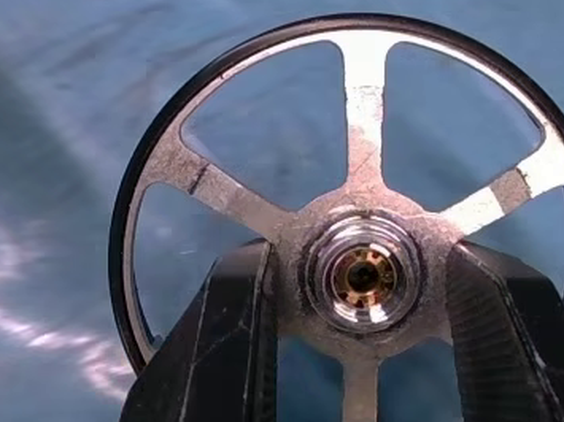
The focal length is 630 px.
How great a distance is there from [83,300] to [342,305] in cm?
6.7

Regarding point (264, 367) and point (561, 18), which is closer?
point (264, 367)

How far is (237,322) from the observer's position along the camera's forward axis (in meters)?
0.074

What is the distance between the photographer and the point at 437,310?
97 millimetres

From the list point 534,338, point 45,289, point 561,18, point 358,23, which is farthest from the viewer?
point 561,18

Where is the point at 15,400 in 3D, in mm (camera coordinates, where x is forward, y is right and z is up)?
(130, -55, -39)

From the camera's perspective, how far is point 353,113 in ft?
0.318

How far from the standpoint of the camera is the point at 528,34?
177mm

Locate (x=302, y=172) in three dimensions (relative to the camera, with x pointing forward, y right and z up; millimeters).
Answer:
(154, 5, 10)

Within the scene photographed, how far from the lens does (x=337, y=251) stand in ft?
0.319

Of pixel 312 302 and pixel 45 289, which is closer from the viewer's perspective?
pixel 312 302

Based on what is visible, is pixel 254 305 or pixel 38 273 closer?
pixel 254 305

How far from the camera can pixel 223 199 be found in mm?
99

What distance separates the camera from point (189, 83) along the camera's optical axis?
9.9 centimetres

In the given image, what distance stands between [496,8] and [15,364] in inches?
6.21

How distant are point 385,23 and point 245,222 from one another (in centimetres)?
3.8

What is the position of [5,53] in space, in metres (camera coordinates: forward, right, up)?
(0.167, -0.074, 0.042)

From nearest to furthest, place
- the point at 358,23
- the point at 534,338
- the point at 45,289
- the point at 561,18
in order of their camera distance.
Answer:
the point at 534,338 < the point at 358,23 < the point at 45,289 < the point at 561,18

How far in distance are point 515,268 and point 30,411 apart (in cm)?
10.0

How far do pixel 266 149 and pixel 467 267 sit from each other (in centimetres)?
8.0

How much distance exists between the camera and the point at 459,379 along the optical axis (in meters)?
0.089

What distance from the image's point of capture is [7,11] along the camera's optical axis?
0.566 ft

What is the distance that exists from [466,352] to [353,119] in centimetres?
3.8
